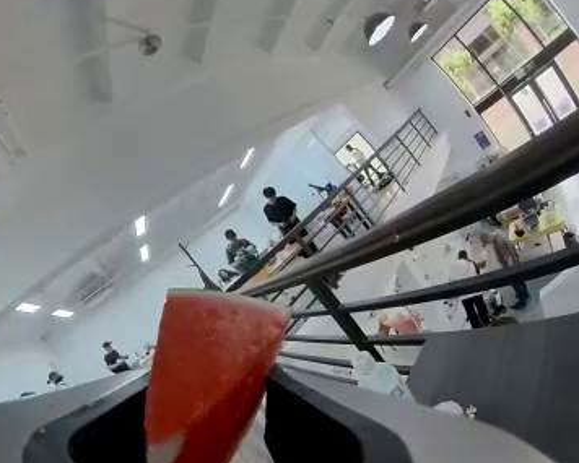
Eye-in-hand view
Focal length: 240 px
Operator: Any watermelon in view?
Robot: Yep
